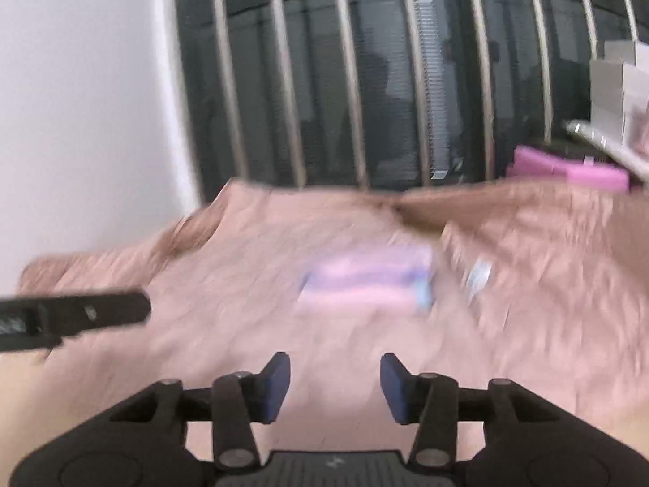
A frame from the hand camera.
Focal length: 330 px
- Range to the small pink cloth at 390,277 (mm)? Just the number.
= 342
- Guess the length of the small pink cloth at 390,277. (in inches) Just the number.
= 5.3
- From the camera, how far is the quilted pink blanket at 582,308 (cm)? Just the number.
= 26.9
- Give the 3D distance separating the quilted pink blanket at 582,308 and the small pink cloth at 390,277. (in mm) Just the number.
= 207
